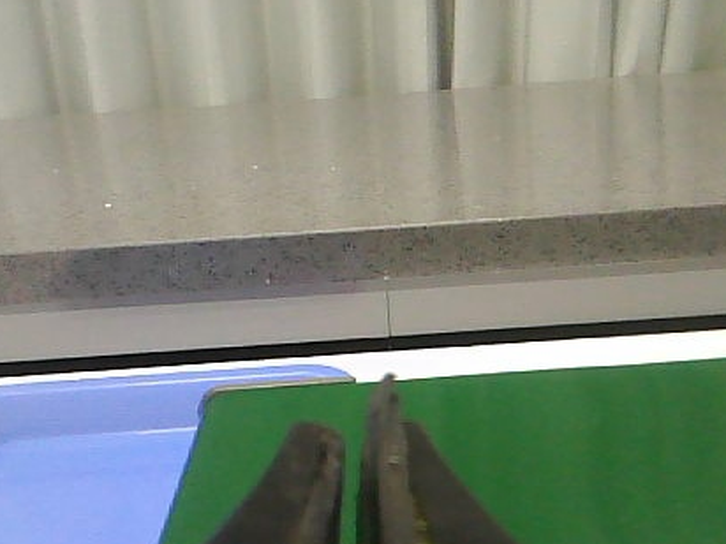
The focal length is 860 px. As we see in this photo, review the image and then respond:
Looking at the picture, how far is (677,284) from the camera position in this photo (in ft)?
2.04

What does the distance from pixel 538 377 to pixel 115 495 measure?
238 millimetres

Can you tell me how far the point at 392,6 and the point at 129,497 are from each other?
80.3 centimetres

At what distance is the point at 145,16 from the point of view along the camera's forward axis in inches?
43.53

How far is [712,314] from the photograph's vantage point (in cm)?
63.2

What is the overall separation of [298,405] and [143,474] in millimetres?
126

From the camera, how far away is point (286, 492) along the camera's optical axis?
0.313ft

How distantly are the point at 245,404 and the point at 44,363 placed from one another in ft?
0.89

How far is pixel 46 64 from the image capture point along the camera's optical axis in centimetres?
111.9

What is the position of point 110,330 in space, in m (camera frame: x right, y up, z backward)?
(-0.183, -0.042, -0.626)

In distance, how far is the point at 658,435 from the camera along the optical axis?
375 millimetres

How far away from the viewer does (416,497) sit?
0.304ft

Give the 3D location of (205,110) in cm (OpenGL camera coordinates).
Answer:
(-20.4, 20.9, -111.7)

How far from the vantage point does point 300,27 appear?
110.8 centimetres

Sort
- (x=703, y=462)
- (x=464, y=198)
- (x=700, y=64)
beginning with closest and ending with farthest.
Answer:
(x=703, y=462) → (x=464, y=198) → (x=700, y=64)

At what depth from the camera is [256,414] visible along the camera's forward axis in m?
0.42

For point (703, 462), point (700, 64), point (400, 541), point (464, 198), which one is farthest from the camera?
point (700, 64)

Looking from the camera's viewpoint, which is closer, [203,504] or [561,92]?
[203,504]

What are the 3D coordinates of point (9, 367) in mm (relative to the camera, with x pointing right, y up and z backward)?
(-259, -70, -635)

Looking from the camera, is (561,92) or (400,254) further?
(561,92)

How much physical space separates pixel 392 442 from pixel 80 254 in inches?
21.00

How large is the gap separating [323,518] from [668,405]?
33.9 centimetres

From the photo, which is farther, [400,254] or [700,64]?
[700,64]
